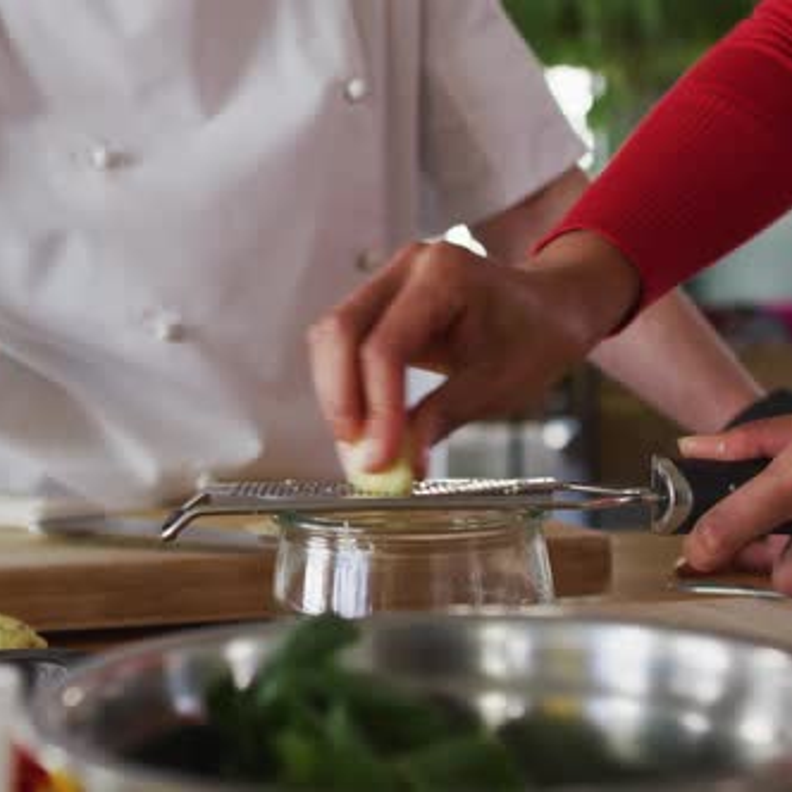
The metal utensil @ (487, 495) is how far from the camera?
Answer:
1.110 metres or so.
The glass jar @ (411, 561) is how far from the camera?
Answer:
1.013 metres or so.
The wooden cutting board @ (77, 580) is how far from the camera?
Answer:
1.313 metres or so.
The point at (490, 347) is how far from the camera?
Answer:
1.273 metres or so.
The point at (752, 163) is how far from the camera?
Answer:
1.421 metres or so.
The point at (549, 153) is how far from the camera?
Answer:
1.738 metres or so.
